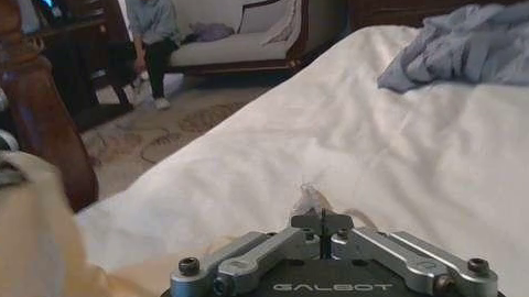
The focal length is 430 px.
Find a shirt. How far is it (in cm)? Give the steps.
Pixel: (151, 18)
Edges: (129, 23), (175, 13)
Size in the image = √((175 − 129)² + (23 − 13)²) = 47 px
Real size ≈ 39.7 cm
Depth = focal length × real size / size in the image = 430 × 39.7 / 47 = 363.2 cm
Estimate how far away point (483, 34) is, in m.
0.875
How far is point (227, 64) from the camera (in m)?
3.458
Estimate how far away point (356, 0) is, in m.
3.023
